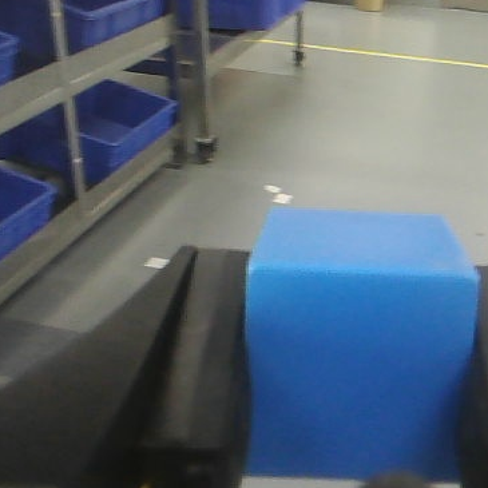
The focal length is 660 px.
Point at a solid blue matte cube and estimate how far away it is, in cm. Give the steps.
Position in the image: (362, 298)
Edge pixels: (353, 478), (366, 212)
Apparent size = √((366 - 353)² + (478 - 212)²) = 266 px
Physical size ≈ 4.2 cm
Distance from the camera = focal length × physical size / apparent size = 660 × 4.2 / 266 = 10.4 cm
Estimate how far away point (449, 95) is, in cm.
326.1
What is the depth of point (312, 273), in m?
0.093
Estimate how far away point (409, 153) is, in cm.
261.8
